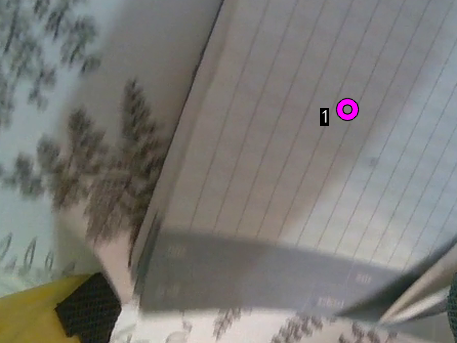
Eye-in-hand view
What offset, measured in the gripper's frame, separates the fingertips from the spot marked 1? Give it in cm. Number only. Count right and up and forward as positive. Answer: (+1.7, +3.9, +1.9)
